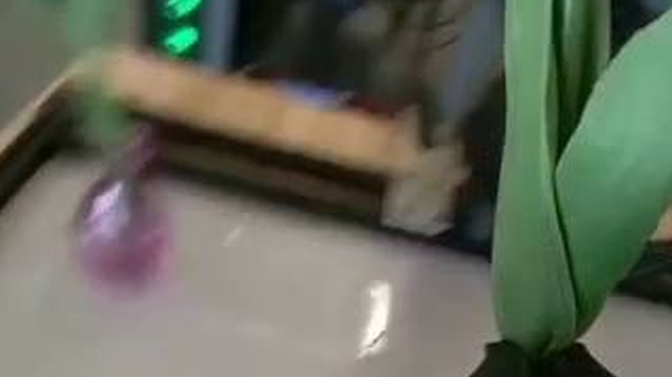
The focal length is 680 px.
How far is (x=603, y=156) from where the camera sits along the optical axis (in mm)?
96

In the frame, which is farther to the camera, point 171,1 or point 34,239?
point 171,1

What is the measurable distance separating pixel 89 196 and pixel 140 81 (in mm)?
251

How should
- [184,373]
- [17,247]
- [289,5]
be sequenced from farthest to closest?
[289,5]
[17,247]
[184,373]

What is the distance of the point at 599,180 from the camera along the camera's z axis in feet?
0.316

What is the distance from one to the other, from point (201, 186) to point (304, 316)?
160 millimetres

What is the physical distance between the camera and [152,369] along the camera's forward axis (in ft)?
1.523

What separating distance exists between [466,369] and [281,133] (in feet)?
1.008

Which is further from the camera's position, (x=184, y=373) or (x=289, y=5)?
(x=289, y=5)

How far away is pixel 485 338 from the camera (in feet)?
1.741

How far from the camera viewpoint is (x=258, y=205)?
60.5 centimetres

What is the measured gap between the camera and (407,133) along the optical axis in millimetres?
706

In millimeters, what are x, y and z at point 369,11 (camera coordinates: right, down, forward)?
(143, -680, 2750)

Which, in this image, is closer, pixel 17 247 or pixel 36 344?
pixel 36 344

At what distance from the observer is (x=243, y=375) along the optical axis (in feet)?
1.539

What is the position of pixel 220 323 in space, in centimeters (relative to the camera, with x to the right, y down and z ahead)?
(-8.0, 9.6, 50.2)

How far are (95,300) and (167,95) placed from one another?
0.859 ft

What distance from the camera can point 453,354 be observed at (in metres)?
0.511

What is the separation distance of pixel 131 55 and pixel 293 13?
188.0 centimetres

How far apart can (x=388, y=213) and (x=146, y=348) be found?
228 millimetres

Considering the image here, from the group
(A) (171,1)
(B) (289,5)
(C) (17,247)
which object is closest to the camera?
(C) (17,247)

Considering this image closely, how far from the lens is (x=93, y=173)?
0.602 meters

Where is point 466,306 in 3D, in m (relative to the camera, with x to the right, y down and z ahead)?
(0.108, 0.098, 0.555)
